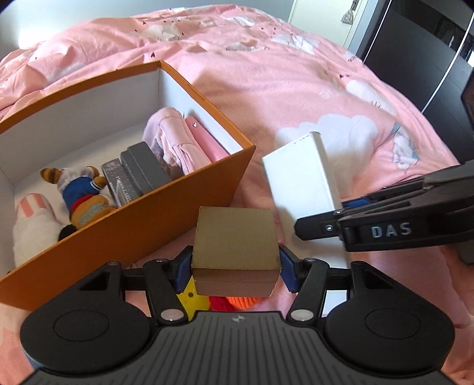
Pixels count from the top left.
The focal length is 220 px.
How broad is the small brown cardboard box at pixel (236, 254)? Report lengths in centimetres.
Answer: Approx. 5.3 centimetres.
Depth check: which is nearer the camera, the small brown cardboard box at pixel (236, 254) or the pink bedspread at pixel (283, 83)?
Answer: The small brown cardboard box.
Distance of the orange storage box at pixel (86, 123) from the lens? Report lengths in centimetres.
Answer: Approx. 26.3 centimetres.
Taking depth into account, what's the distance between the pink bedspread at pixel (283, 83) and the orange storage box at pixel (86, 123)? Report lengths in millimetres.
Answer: Approx. 308 millimetres.
